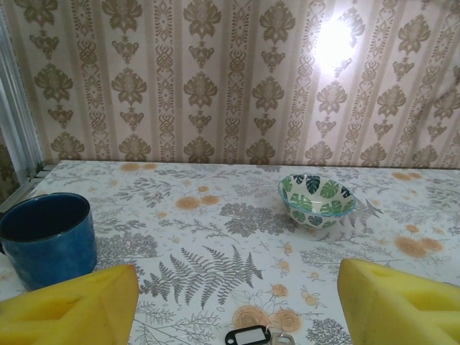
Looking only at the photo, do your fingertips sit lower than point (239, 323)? No.
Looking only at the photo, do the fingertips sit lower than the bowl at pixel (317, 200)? Yes.
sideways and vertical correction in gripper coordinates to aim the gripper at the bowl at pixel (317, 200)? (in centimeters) Go 14.8 cm to the right and 19.1 cm down.
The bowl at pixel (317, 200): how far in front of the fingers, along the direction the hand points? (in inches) The bowl at pixel (317, 200) is 14.1 in ahead.
